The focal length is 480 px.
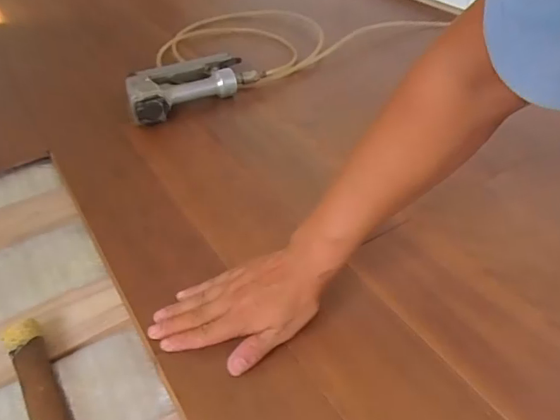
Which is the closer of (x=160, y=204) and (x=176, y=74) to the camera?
(x=160, y=204)

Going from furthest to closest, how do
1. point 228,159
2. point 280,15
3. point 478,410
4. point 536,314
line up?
point 280,15
point 228,159
point 536,314
point 478,410

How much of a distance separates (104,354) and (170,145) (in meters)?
0.340

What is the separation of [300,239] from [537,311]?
262 millimetres

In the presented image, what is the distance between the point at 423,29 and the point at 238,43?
40.2 cm

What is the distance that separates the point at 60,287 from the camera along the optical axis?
574 mm

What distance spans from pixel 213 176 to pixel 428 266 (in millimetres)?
317

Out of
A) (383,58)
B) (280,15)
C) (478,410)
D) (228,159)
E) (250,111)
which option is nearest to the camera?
(478,410)

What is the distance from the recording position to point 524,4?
271mm

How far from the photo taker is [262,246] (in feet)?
2.042

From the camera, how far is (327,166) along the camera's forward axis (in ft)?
2.419

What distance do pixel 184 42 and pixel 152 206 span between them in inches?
20.96

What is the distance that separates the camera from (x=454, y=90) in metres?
0.359

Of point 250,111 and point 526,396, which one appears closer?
point 526,396

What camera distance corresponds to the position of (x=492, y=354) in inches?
19.65

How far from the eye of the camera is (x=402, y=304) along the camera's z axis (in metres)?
0.544

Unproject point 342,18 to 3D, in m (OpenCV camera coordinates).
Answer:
(0.155, -0.483, 1.201)

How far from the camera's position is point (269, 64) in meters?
1.046

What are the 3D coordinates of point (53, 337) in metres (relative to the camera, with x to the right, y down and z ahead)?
(-0.250, 0.140, 0.520)

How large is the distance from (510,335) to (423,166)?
0.226m

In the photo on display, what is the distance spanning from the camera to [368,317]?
0.533 meters

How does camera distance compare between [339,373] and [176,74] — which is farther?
[176,74]

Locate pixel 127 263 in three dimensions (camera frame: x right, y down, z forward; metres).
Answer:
(-0.190, 0.067, 0.591)
